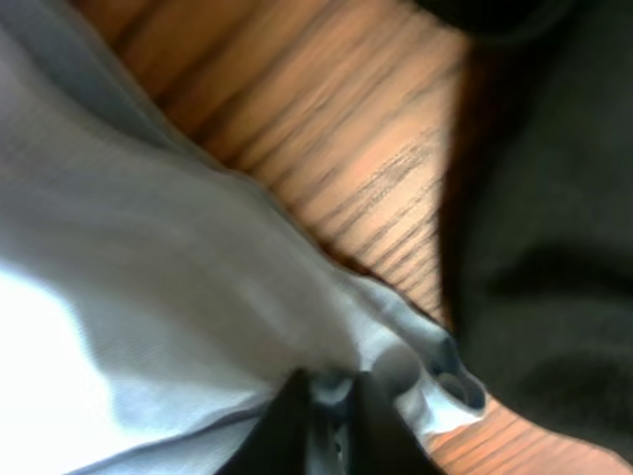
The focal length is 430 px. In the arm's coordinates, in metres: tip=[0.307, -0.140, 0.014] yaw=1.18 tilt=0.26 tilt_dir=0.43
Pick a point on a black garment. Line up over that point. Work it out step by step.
Black garment: at (602, 251)
Where the gripper would land: (322, 364)
Offset right in the image ≈ 0.074 m
Offset up in the image ≈ 0.017 m
Image right, in the arm's axes = (cos(yaw), sin(yaw)) = (cos(1.18), sin(1.18)) = (0.381, 0.925)
Image up, in the arm's axes = (-sin(yaw), cos(yaw)) = (-0.925, 0.381)
Move = offset right × image right + offset up × image up = 0.074 × (0.381, 0.925) + 0.017 × (-0.925, 0.381) = (0.012, 0.075) m
New position = tip + move = (0.307, -0.140) + (0.012, 0.075) = (0.319, -0.065) m
Distance to move = √(0.012² + 0.075²) = 0.076 m
Lined up before moving (within 0.02 m)? 0.076 ≥ 0.02, so no
